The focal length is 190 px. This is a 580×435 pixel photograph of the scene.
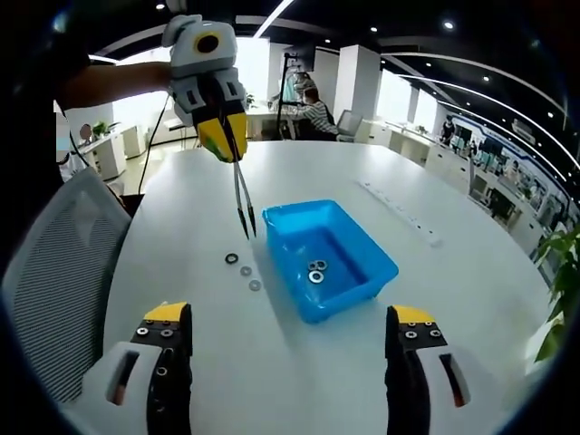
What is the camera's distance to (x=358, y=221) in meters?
0.362

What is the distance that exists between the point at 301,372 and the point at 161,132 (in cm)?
483.3

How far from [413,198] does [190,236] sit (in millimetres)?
566

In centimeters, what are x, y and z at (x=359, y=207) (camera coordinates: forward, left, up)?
(40.3, -15.0, 3.0)

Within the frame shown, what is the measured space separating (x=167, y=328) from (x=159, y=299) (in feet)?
0.414

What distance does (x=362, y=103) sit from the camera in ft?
11.430

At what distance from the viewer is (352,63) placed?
9.684 feet

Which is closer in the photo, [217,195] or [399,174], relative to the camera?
[217,195]

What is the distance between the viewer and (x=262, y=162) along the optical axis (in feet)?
1.889

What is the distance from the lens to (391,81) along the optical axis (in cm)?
334.9

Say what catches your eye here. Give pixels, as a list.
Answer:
- metal tweezers [244, 194]

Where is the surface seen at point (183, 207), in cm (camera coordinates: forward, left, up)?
(34.9, 22.1, 2.8)

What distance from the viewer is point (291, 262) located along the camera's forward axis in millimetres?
202

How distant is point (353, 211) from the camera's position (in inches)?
15.28

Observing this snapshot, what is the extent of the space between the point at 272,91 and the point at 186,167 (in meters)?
3.768

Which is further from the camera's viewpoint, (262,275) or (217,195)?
(217,195)

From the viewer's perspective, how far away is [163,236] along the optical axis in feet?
0.918
